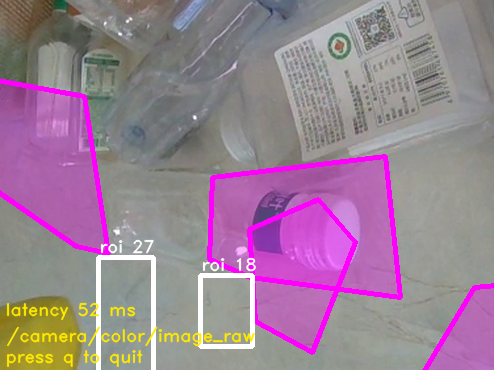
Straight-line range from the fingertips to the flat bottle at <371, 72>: 15.8cm.
